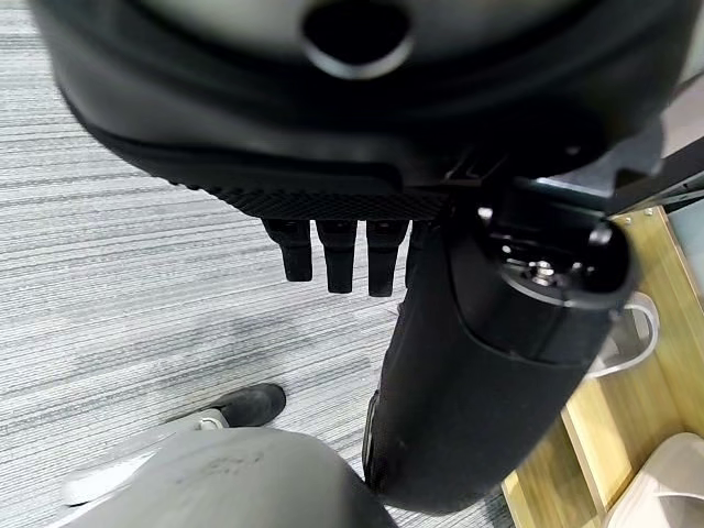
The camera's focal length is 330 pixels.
Could you estimate how far the point at (231, 265) is from the camera? Reply in plain English. That's 0.558 meters.
What depth would a depth sensor at the camera report for the point at (112, 257)? Reply in plain English. It's roughly 0.509 meters from the lens.
If I drew a straight line from the point at (661, 408) to the point at (231, 265), how long would it be? Reply in plain English. About 0.677 meters apart.
Give me the depth of the point at (518, 309). Reply in plain English. Estimated at 0.053 meters.
Estimate the distance that separates the point at (518, 309) and the point at (112, 257). Reply in plain English. I'd say 0.617 meters.
Find the distance between the point at (569, 395) and the point at (659, 289). Reply in plain English. Around 0.596 meters, point to point.
What's the depth of the point at (569, 395) in this frame? Reply in plain English. Maybe 0.064 meters.
